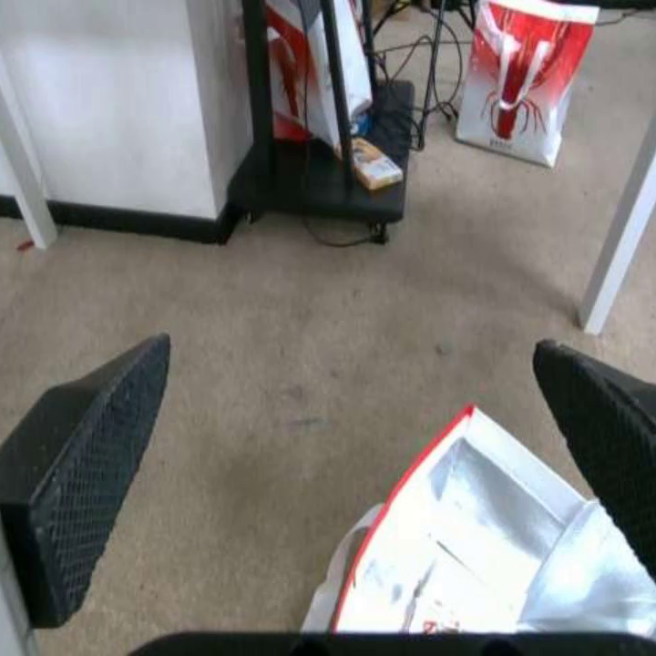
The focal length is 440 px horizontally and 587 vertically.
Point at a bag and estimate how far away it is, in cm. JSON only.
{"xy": [530, 42], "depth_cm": 109.9}
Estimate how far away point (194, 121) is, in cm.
88.0
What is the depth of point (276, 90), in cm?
107.8
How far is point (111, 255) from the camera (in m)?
0.995
